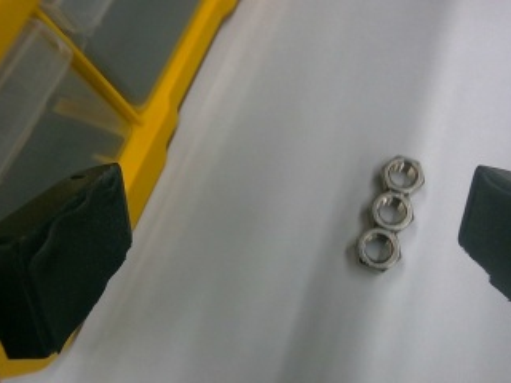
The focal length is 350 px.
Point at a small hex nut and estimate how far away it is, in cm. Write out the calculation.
Location: (401, 165)
Endpoints: (382, 169), (424, 180)
Size in the image = sqrt((424 - 382)^2 + (180 - 169)^2) = 43 px
Real size: about 2.2 cm
Depth = focal length * real size / size in the image = 350 * 2.2 / 43 = 17.9 cm
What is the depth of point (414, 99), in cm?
21.0
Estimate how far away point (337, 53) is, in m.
0.229
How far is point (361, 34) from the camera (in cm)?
23.1
